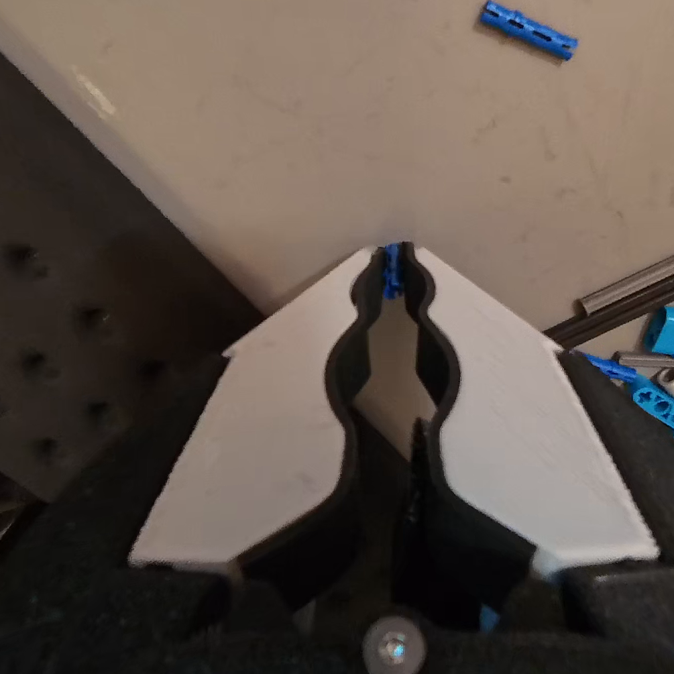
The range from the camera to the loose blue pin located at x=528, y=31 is 0.118 metres.
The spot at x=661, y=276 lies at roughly 0.146 metres from the camera.
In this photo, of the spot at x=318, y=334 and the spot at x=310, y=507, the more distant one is the spot at x=318, y=334.
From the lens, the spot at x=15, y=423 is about 0.175 metres away.
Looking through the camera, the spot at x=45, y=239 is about 0.144 metres away.
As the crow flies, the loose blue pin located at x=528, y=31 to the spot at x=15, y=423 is 0.178 metres.
